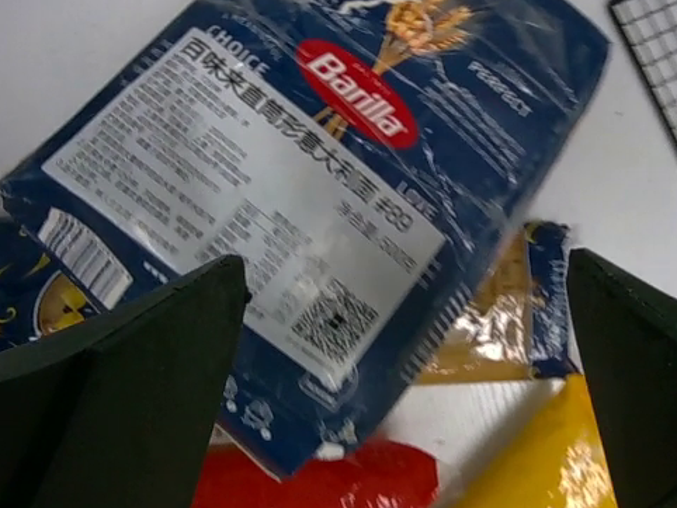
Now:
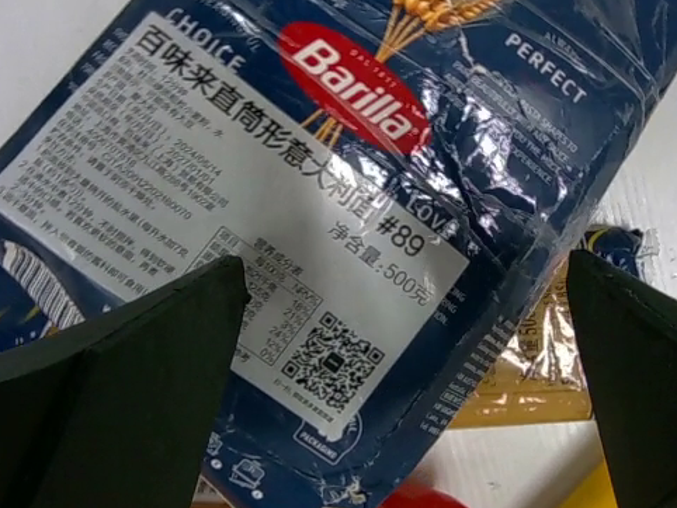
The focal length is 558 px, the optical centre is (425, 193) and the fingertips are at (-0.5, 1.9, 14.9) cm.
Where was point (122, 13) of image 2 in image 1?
[168, 28]
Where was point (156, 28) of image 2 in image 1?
[197, 40]
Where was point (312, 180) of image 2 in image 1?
[322, 164]
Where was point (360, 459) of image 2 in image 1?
[353, 405]
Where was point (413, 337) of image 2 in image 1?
[402, 300]
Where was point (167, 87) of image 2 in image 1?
[205, 85]
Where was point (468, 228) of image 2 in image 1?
[444, 210]
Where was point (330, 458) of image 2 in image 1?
[329, 404]
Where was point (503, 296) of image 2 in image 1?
[467, 268]
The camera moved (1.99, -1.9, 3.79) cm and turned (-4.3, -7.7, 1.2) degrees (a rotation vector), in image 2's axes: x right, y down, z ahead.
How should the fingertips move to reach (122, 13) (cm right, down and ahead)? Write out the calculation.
Same point in image 1: (168, 28)
Lens distortion: small
Corrected for the turn = (168, 28) rotated by (4.3, 7.7, -1.2) degrees = (245, -4)
Shift in x = 245 − 122 = 123 px
Pixels from centre = 245 − 425 = -180 px
Depth = (focal length × move right − pixels from centre × move ahead) / shift = (558 × 1.99 − (-180) × 3.79) / 123 = (1110.42 − (-682.2)) / 123 = 1792.62 / 123 = 14.6 cm
Right of the camera = (x − centre x) × depth / focal length = (122 − 425) × 14.6 / 558 = -7.9 cm
Down from the camera = (y − centre y) × depth / focal length = (13 − 193) × 14.6 / 558 = -4.7 cm
From the fingertips = (right, down, depth) − fingertips = (-7.9, -4.7, 14.6) − (-0.5, 1.9, 14.9) = (-7.4, -6.6, -0.3) cm
Between the fingers? no
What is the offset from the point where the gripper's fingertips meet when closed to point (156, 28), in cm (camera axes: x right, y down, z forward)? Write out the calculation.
Same point in image 1: (197, 40)
Lens distortion: small
Corrected for the turn = (197, 40) rotated by (4.3, 7.7, -1.2) degrees = (273, 6)
Shift in x = 273 − 156 = 117 px
Pixels from centre = 273 − 425 = -152 px
Depth = (focal length × move right − pixels from centre × move ahead) / shift = (558 × 1.99 − (-152) × 3.79) / 117 = (1110.42 − (-576.08)) / 117 = 1686.5 / 117 = 14.4 cm
Right of the camera = (x − centre x) × depth / focal length = (156 − 425) × 14.4 / 558 = -6.9 cm
Down from the camera = (y − centre y) × depth / focal length = (28 − 193) × 14.4 / 558 = -4.3 cm
From the fingertips = (right, down, depth) − fingertips = (-6.9, -4.3, 14.4) − (-0.5, 1.9, 14.9) = (-6.4, -6.2, -0.5) cm
Between the fingers? no
